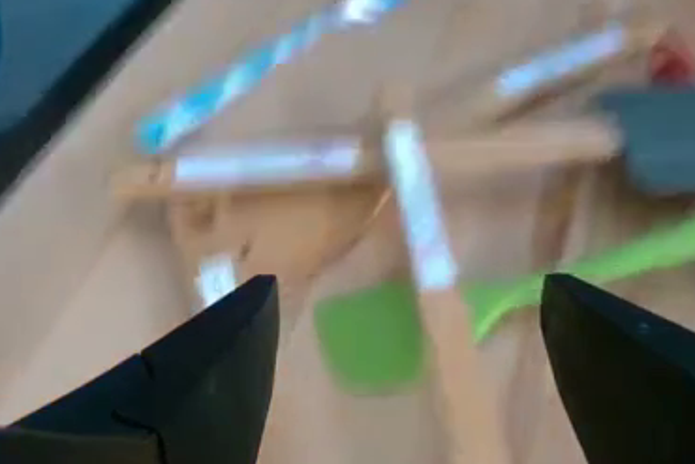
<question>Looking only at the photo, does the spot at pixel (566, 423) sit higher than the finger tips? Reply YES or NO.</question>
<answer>NO.</answer>
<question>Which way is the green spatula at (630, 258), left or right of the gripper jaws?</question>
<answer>With respect to the fingers, the green spatula at (630, 258) is located on the right.</answer>
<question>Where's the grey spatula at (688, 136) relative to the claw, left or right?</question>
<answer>To bring the tool in line with the grey spatula at (688, 136), nudge it right.</answer>
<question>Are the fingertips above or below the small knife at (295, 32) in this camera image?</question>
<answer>In the camera image, the fingertips are below the small knife at (295, 32).</answer>
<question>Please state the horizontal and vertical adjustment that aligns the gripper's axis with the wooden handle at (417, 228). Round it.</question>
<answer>To center the wooden handle at (417, 228) on the tool axis, the gripper moves 1 centimetre to the right and 4 centimetres down.</answer>
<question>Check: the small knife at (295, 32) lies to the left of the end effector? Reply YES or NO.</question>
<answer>YES.</answer>
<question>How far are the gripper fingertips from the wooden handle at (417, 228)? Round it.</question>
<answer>Measured from the fingertips, the wooden handle at (417, 228) is 12 centimetres away.</answer>
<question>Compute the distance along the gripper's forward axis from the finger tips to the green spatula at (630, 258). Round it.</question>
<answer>Looking down the gripper's axis, the fingertips are behind the green spatula at (630, 258) by 12 centimetres.</answer>
